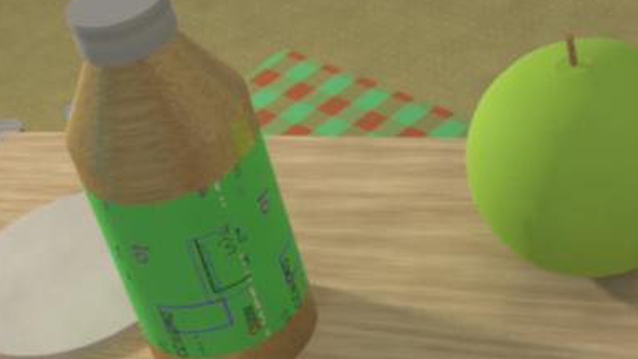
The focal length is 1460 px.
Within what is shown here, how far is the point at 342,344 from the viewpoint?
47.7cm

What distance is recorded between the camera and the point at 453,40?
2475mm

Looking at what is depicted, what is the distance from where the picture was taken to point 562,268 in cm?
45.4

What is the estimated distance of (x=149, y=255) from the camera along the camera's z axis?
17.36 inches

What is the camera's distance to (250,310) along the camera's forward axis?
1.499ft

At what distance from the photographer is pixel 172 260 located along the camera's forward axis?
1.444ft

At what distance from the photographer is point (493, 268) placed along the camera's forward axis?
489 millimetres

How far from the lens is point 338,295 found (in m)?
0.497
